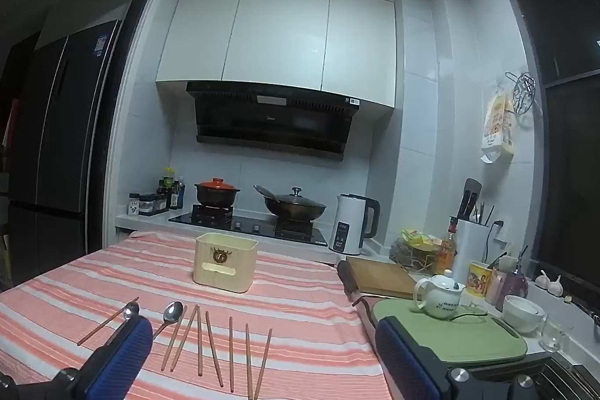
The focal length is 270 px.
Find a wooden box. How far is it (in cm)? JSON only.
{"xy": [224, 261], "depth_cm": 71.8}
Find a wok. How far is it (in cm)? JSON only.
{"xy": [288, 207], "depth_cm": 126.3}
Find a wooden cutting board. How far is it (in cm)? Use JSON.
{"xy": [378, 278], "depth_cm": 75.7}
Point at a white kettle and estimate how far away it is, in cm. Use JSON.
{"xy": [349, 232], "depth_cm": 106.7}
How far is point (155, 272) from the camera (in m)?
0.76
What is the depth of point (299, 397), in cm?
36.4
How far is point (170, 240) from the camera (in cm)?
108.7
